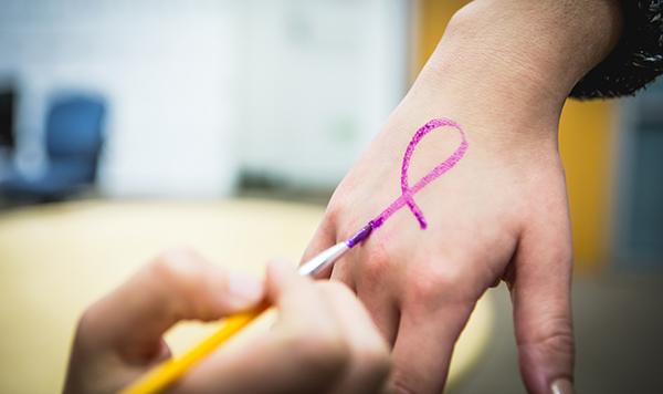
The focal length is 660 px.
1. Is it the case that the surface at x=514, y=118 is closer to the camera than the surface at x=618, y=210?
Yes
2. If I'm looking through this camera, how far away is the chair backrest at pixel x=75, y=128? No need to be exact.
~3.9 m
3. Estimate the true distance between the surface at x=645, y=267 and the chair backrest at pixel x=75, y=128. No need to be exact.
~3.4 m
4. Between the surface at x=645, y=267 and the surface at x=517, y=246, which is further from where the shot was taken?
The surface at x=645, y=267
